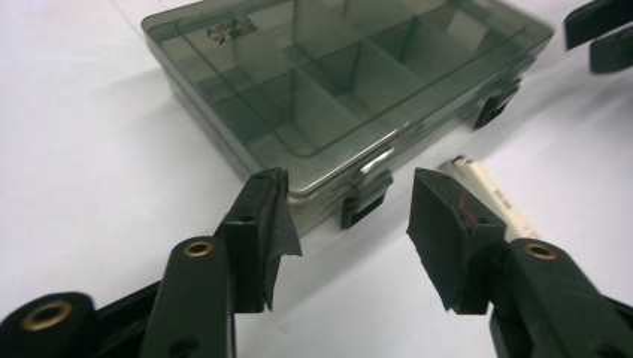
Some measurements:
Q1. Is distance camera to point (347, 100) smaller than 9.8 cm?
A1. no

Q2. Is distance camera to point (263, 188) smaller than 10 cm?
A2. yes

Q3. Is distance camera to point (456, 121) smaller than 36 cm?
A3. yes

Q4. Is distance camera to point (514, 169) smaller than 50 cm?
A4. yes

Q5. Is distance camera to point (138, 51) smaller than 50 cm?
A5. yes

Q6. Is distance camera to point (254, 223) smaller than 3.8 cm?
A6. no

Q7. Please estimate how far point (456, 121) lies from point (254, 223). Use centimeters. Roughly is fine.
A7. roughly 16 cm

